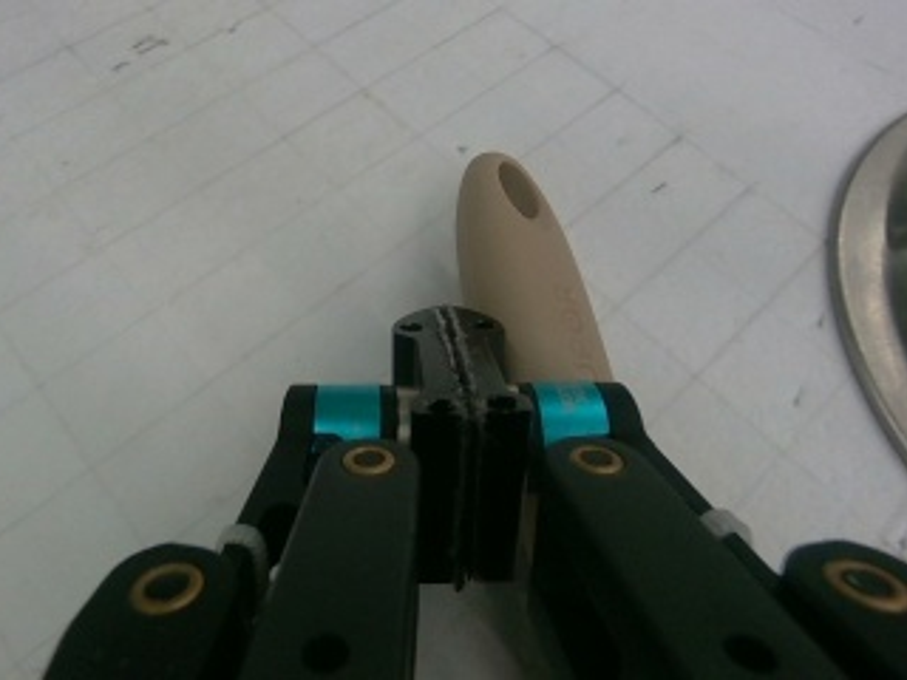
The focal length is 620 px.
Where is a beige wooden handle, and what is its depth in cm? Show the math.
Pixel: (520, 276)
Edge pixels: (462, 295), (572, 258)
Size in pixels = √((572 - 462)² + (295 - 258)²) = 116 px
Real size ≈ 1.8 cm
Distance = focal length × real size / size in pixels = 620 × 1.8 / 116 = 9.6 cm
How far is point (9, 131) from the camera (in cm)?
14.0
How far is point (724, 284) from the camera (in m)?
0.13
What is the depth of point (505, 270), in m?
0.10
